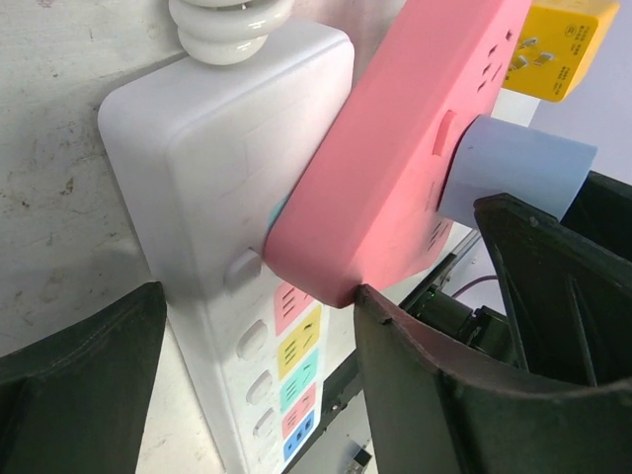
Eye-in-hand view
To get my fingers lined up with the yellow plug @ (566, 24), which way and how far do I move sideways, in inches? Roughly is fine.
8 in right.
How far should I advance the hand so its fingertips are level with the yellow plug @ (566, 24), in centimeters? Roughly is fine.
I'd say 22 cm.
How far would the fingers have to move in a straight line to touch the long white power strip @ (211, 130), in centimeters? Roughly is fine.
7 cm from the fingertips.
